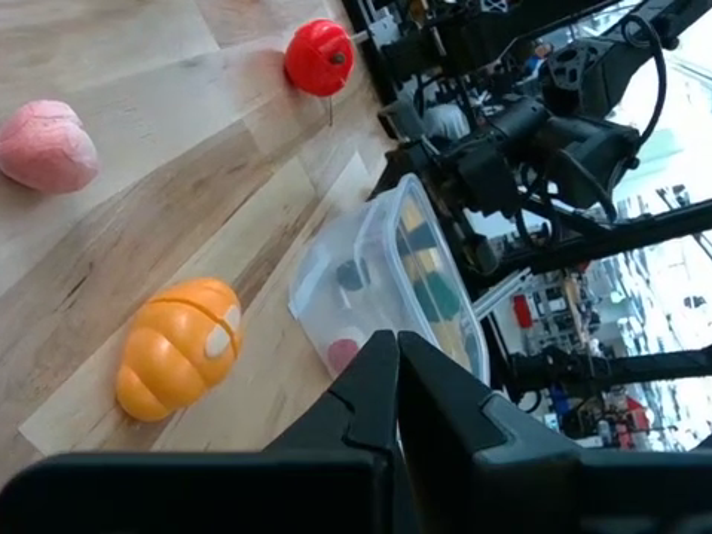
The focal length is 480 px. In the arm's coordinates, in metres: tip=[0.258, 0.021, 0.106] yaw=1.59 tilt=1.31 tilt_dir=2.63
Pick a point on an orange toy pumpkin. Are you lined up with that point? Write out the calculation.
Orange toy pumpkin: pixel (183, 342)
Going straight down, the gripper lands at: (52, 437)
Error right in the image ~ 0.023 m
Error up in the image ~ 0.039 m
Image right, in the arm's axes = (cos(yaw), sin(yaw)) = (cos(1.59), sin(1.59)) = (-0.019, 1.000)
Image up, in the arm's axes = (-sin(yaw), cos(yaw)) = (-1.000, -0.019)
Move = error right * image right + error up * image up = 0.023 * (-0.019, 1.000) + 0.039 * (-1.000, -0.019) = (-0.039, 0.022) m
Goal = tip + move = (0.258, 0.021) + (-0.039, 0.022) = (0.219, 0.043) m
Distance to move = sqrt((-0.039)**2 + 0.022**2) = 0.045 m
Lined up (within 0.02 m)? 0.045 >= 0.02, so no
